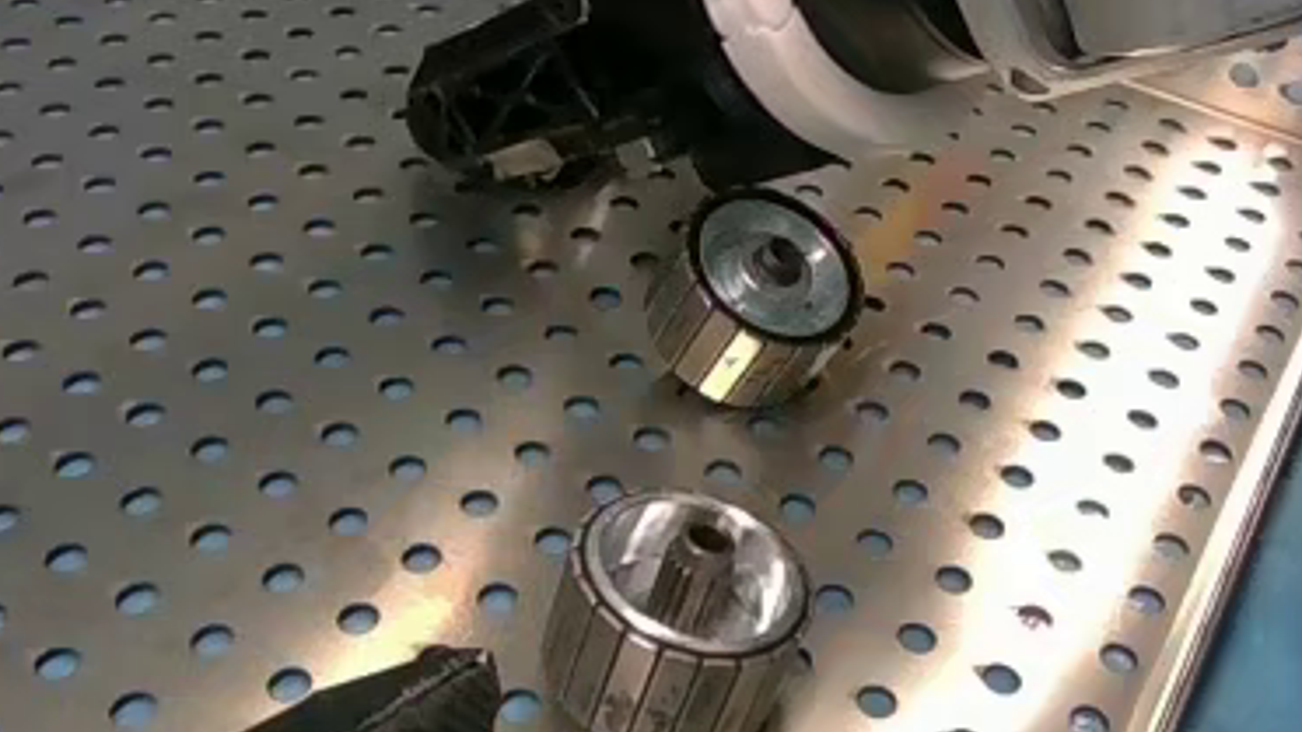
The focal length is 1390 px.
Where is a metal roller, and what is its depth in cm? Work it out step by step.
Location: (680, 611)
Opposite edges: (560, 591), (787, 663)
Size in pixels = sqrt((787 - 560)^2 + (663 - 591)^2) = 238 px
Physical size: about 3.6 cm
Depth = focal length * physical size / size in pixels = 1390 * 3.6 / 238 = 21.0 cm
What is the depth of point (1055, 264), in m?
0.330
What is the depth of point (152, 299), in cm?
27.6
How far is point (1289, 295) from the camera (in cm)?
33.2
